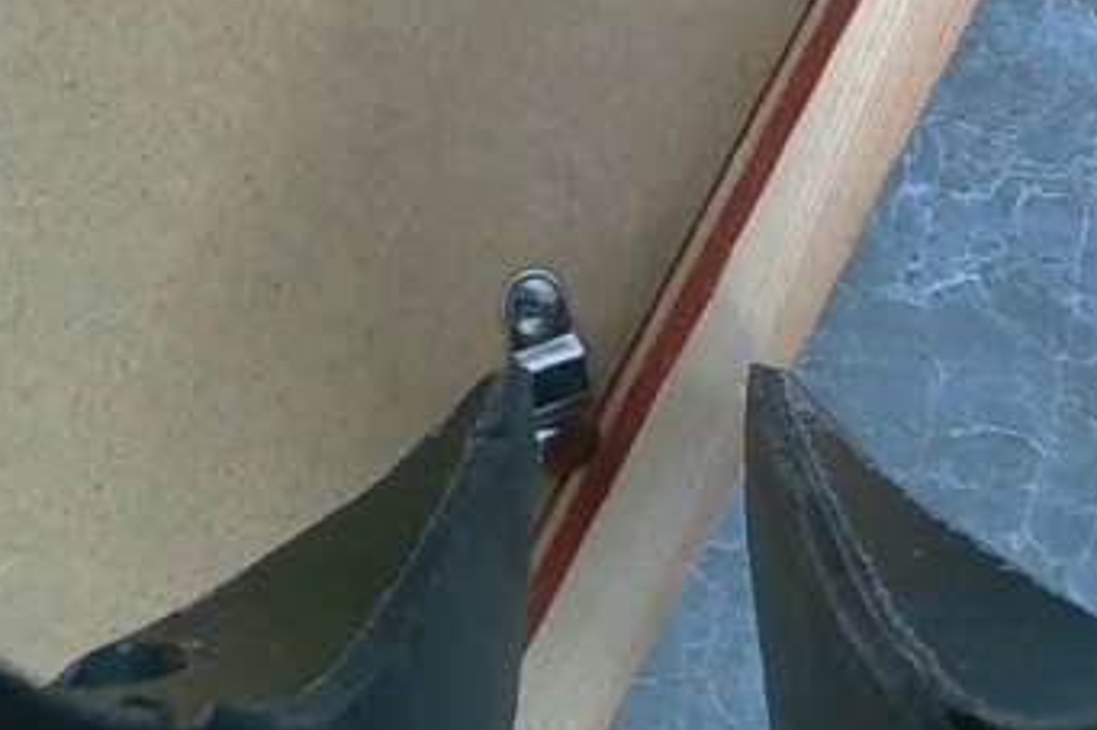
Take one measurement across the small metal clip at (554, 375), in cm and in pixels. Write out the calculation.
Actual size ≈ 2.1 cm
Opposite edges: (525, 270), (573, 444)
Size in the image = √((573 - 525)² + (444 - 270)²) = 180 px
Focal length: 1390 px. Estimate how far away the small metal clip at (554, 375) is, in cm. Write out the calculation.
Distance = focal length × actual size / size in the image = 1390 × 2.1 / 180 = 16.2 cm
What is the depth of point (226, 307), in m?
0.141
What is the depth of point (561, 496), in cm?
16.3
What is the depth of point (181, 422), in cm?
14.0
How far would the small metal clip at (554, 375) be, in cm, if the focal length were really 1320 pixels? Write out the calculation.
Distance = focal length × actual size / size in the image = 1320 × 2.1 / 180 = 15.4 cm
